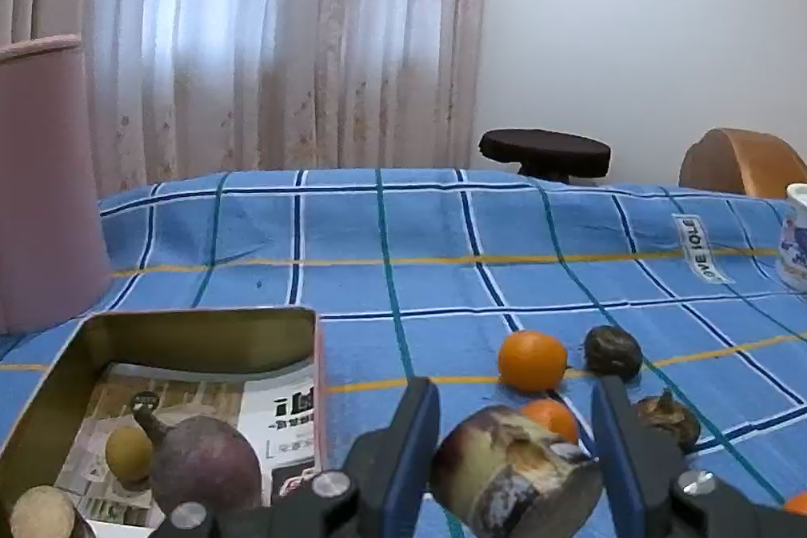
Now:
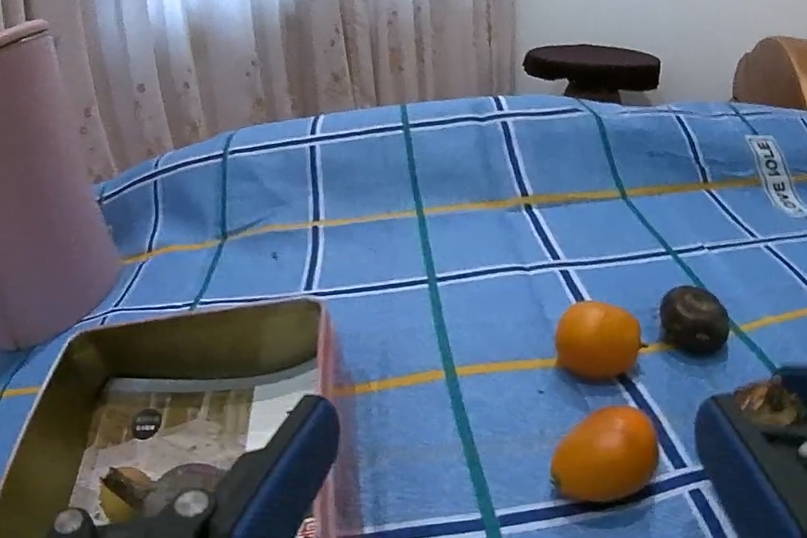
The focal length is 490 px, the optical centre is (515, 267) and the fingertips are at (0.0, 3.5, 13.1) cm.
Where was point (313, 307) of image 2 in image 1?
[307, 316]
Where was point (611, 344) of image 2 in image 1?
[542, 363]
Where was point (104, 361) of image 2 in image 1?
[111, 345]
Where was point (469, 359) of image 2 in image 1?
[426, 372]
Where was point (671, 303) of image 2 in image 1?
[593, 337]
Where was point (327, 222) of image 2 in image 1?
[306, 261]
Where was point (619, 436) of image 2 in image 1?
[547, 428]
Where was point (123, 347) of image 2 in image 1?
[130, 336]
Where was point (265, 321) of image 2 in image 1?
[263, 325]
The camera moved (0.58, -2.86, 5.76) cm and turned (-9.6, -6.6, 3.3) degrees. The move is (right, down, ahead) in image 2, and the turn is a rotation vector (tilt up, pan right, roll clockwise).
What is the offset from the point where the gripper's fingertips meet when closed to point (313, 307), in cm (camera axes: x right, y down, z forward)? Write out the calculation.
In image 1: (307, 316)
Lens distortion: small
Corrected for the turn = (307, 316) rotated by (9.6, 6.6, -3.3) degrees = (372, 243)
Shift in y = 243 - 307 = -64 px
Pixels from centre = 243 - 267 = -24 px
Depth = (focal length × move down - pixels from centre × move ahead) / shift = (490 × (-2.86) - (-24) × 5.76) / (-64) = (-1401.4 - (-138.24)) / (-64) = -1263.16 / (-64) = 19.7 cm
Right of the camera ≈ -8.7 cm
Down from the camera ≈ 1.7 cm
Offset = (right, down, depth) - fingertips = (-8.7, 1.7, 19.7) - (0.0, 3.5, 13.1) = (-8.7, -1.8, 6.6) cm
Would closing now pinch that exact spot? no
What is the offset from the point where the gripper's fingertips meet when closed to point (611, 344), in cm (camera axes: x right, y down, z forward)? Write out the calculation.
In image 1: (542, 363)
Lens distortion: small
Corrected for the turn = (542, 363) rotated by (9.6, 6.6, -3.3) degrees = (601, 277)
Shift in y = 277 - 344 = -67 px
Pixels from centre = 277 - 267 = 10 px
Depth = (focal length × move down - pixels from centre × move ahead) / shift = (490 × (-2.86) - 10 × 5.76) / (-67) = (-1401.4 - 57.6) / (-67) = -1459 / (-67) = 21.8 cm
Right of the camera = (x - centre x) × depth / focal length = (611 - 515) × 21.8 / 490 = 4.3 cm
Down from the camera = (y - centre y) × depth / focal length = (344 - 267) × 21.8 / 490 = 3.4 cm
Offset = (right, down, depth) - fingertips = (4.3, 3.4, 21.8) - (0.0, 3.5, 13.1) = (4.3, -0.1, 8.7) cm
Would closing now pinch that exact spot? no
